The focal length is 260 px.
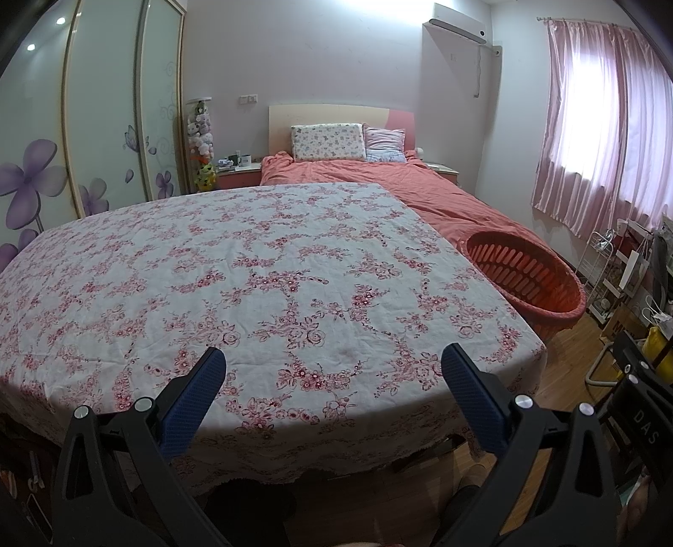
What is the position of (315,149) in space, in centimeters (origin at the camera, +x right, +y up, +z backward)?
(-18.1, 108.8, -211.8)

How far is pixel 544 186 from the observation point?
1.916m

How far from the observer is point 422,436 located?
196 millimetres

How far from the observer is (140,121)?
1.155 metres

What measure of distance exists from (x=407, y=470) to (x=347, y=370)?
816 millimetres

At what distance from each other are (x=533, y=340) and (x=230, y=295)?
13.37 inches

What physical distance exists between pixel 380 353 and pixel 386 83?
9.239 feet

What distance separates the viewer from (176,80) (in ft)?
5.123

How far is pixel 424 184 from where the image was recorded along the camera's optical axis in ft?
5.700

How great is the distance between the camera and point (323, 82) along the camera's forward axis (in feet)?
6.622

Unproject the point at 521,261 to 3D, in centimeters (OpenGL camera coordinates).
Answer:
(41.5, 2.8, -47.9)

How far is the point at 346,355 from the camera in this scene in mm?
211

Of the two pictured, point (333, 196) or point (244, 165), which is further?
point (244, 165)

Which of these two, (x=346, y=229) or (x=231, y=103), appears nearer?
(x=346, y=229)

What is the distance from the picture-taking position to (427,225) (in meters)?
0.452

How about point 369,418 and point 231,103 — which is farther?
point 231,103

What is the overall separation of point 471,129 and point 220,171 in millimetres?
2863

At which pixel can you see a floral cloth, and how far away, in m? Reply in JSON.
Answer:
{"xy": [233, 268], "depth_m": 0.307}
